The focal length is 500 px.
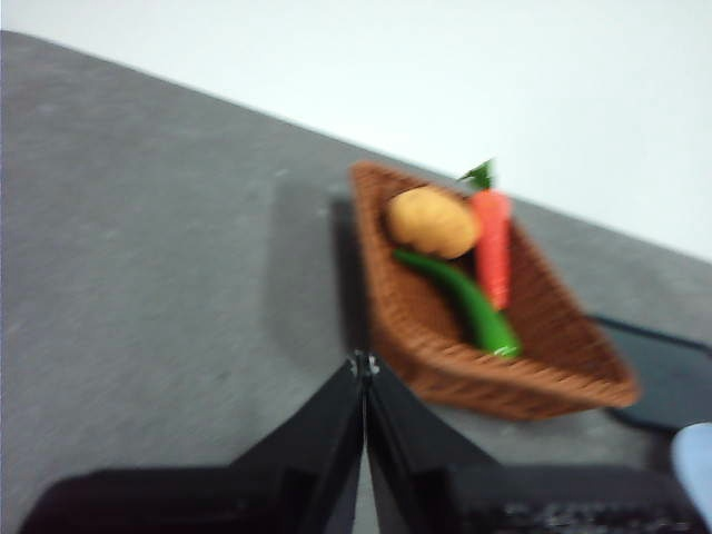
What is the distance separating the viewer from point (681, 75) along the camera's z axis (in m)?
0.78

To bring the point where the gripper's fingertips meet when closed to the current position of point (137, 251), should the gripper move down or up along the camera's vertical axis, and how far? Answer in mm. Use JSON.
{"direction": "up", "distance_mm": 38}

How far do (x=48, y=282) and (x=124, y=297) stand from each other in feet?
0.14

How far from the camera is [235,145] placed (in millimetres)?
593

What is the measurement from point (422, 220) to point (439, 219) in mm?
17

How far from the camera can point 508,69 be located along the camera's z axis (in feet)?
2.43

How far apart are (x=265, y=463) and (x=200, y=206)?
15.69 inches

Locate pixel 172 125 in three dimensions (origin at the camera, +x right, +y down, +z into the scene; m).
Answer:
(-0.215, -0.161, 0.571)

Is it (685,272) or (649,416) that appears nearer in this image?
(649,416)

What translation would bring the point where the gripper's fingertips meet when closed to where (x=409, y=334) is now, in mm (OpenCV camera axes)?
(26, 11, 158)

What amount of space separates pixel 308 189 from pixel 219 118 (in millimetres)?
181

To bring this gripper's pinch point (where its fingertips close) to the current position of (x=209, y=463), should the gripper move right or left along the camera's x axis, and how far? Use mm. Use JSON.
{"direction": "left", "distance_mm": 76}

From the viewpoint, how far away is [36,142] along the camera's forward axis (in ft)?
1.41

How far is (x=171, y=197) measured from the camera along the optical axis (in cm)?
44.0

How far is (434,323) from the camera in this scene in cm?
41.2

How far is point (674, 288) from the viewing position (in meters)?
0.77

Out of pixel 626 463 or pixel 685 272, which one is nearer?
pixel 626 463

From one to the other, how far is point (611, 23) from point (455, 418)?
0.66 meters

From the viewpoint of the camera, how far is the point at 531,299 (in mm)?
449

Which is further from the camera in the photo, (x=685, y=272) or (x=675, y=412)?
(x=685, y=272)

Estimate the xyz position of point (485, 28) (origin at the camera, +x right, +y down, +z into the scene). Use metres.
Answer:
(0.168, -0.332, 0.704)

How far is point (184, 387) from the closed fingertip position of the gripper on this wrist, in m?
0.18

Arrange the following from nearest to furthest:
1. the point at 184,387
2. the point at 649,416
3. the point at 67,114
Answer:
the point at 184,387 → the point at 649,416 → the point at 67,114

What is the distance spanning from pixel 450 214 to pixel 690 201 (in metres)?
0.67

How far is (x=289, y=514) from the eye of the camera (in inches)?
2.25

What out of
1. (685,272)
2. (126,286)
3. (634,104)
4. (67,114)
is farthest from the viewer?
(685,272)

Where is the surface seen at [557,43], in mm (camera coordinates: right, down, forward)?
(278, -322, 730)
